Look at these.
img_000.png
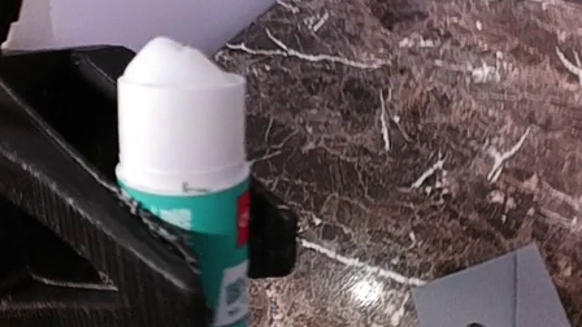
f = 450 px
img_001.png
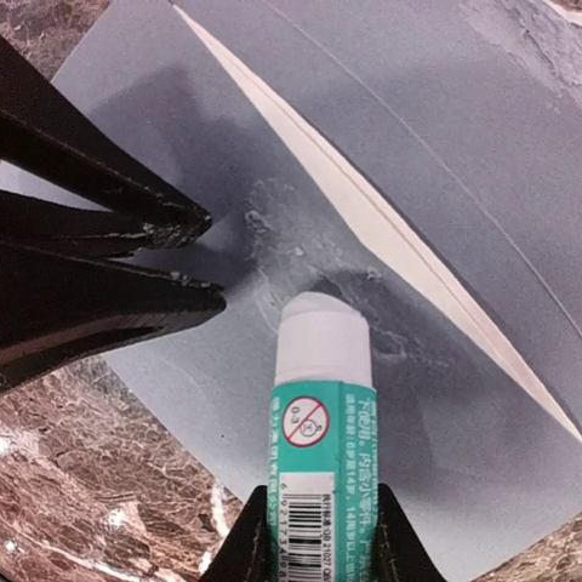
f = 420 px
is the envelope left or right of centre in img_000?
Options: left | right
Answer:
right
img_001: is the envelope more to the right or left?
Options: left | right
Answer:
right
